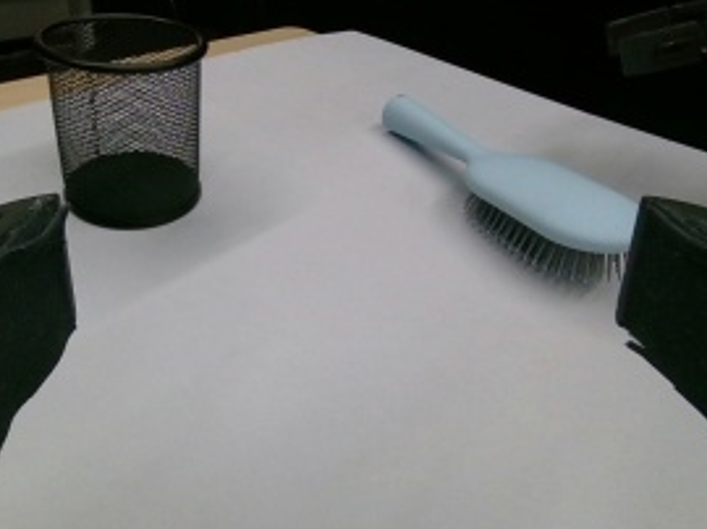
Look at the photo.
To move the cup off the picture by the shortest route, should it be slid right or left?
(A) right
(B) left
B
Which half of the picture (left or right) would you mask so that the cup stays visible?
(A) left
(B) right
B
